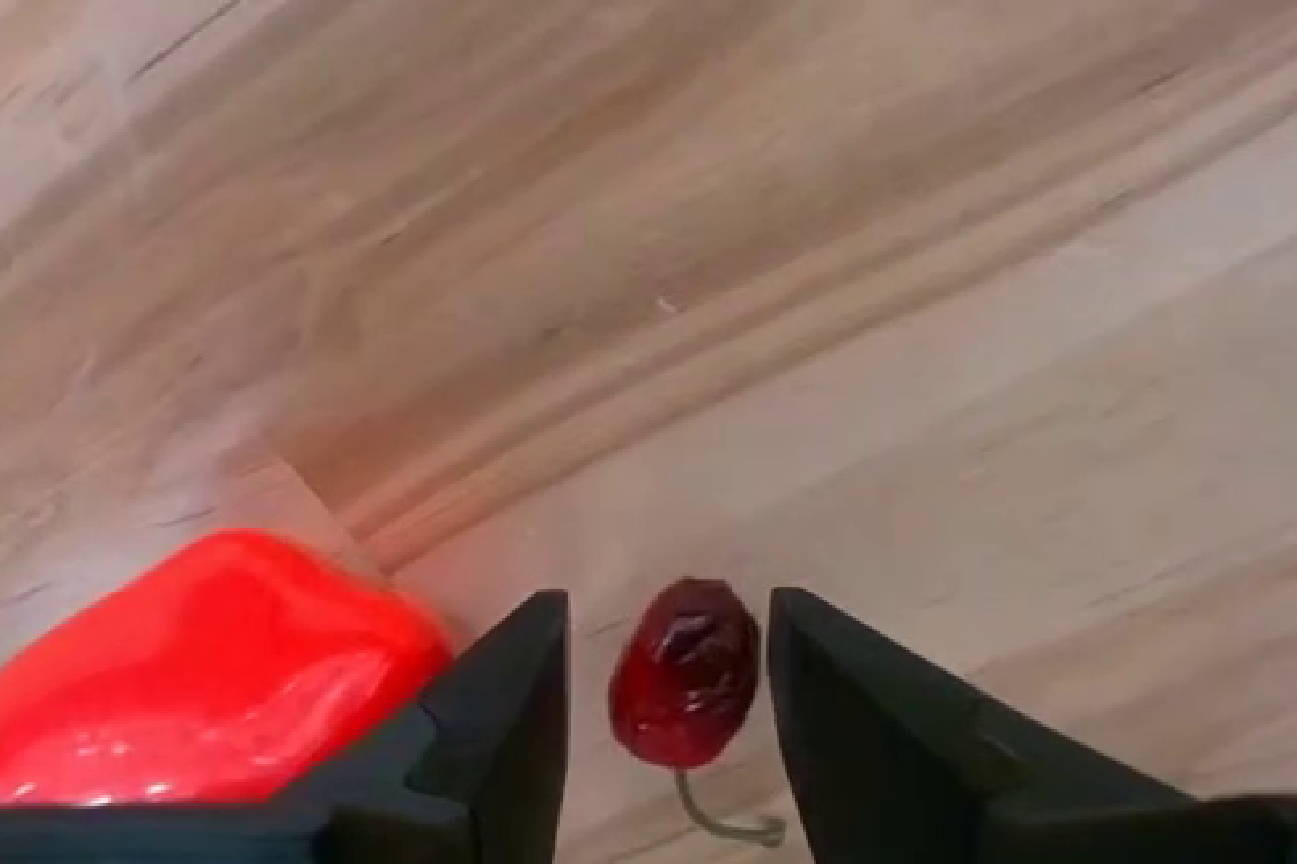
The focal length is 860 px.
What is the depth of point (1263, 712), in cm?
11.9
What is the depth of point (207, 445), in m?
0.11
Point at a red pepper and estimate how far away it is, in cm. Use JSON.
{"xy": [191, 672], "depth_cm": 8.5}
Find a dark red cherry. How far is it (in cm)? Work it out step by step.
Pixel: (682, 672)
Edges: (612, 728), (748, 709)
Apparent span = sqrt((748 - 612)^2 + (728 - 709)^2) = 137 px
True span: about 1.7 cm
Depth = focal length * true span / apparent span = 860 * 1.7 / 137 = 10.7 cm
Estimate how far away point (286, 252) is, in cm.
10.0
